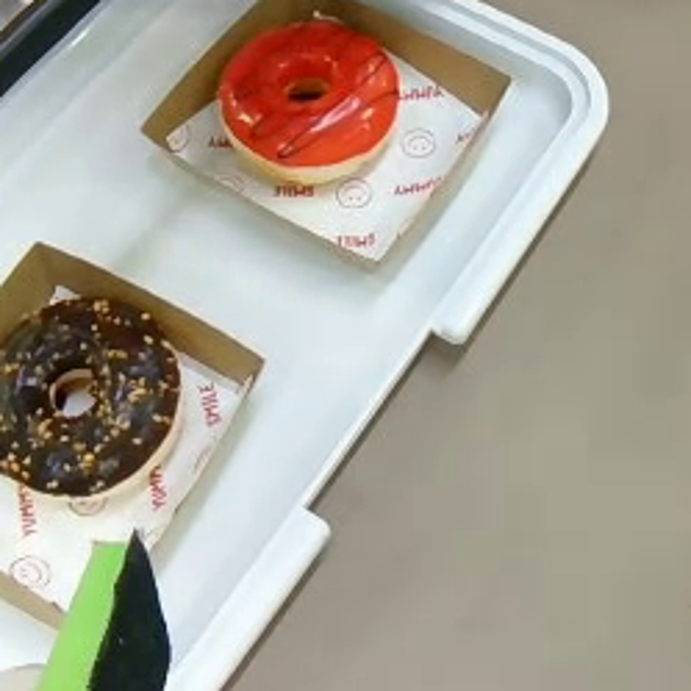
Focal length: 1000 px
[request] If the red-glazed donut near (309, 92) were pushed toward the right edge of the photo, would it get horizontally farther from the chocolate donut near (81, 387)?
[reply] yes
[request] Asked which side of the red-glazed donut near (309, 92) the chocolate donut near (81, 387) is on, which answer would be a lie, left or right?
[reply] right
